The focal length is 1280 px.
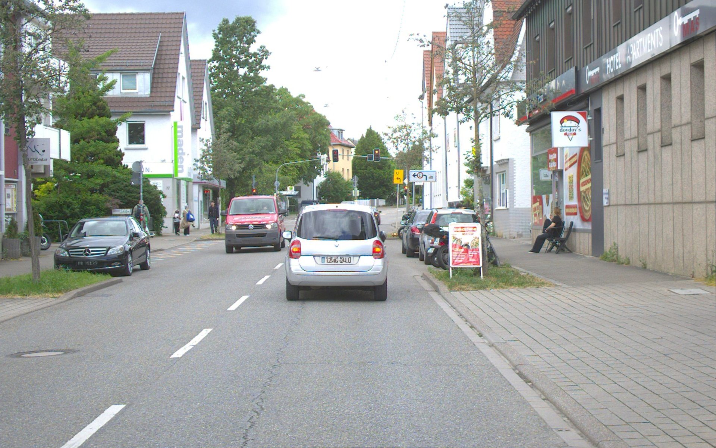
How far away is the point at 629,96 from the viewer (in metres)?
29.0

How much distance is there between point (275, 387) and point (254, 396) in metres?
0.57

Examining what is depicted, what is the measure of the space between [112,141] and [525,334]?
5150 centimetres

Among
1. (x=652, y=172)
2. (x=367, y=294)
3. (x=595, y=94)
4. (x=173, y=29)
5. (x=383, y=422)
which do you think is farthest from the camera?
(x=173, y=29)

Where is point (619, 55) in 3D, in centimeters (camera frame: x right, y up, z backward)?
(619, 382, -2999)

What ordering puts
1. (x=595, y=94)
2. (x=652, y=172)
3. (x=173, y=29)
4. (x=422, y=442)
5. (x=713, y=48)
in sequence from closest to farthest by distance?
(x=422, y=442)
(x=713, y=48)
(x=652, y=172)
(x=595, y=94)
(x=173, y=29)

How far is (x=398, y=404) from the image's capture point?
10.3 metres

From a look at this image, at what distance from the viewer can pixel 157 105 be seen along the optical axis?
231 ft

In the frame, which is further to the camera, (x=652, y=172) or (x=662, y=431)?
(x=652, y=172)

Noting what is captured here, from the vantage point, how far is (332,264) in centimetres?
1997

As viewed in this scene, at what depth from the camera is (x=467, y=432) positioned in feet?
29.2

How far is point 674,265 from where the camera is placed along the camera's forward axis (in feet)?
82.2

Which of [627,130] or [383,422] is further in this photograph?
[627,130]

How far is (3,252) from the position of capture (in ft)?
115

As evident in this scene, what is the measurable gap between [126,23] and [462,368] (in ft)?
214

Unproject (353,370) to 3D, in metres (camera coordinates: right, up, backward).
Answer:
(-0.02, -1.44, -12.31)

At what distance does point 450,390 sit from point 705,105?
13515 millimetres

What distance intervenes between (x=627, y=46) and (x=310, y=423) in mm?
21500

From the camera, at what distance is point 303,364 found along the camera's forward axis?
41.6 ft

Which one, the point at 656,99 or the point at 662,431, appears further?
the point at 656,99

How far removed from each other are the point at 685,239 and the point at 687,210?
1.99 feet

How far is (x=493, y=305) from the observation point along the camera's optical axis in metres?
20.0

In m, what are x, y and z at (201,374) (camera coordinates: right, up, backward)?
(-1.44, -1.44, -11.96)
